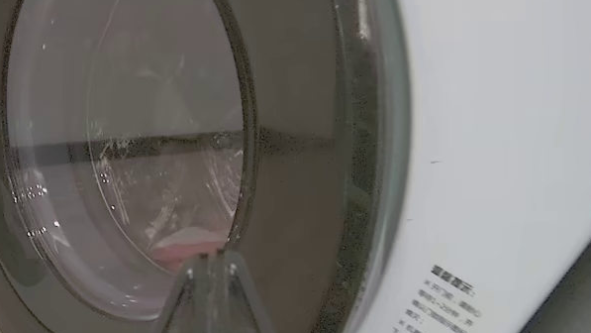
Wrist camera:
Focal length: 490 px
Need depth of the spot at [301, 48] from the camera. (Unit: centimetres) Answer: approx. 24.2 centimetres
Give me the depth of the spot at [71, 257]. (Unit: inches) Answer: approx. 17.3 inches
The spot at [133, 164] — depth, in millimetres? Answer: approx. 381 millimetres
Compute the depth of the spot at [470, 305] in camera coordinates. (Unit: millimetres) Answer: approx. 244 millimetres
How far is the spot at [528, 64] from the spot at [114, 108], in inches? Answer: approx. 11.6 inches
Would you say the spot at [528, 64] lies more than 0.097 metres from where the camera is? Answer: yes
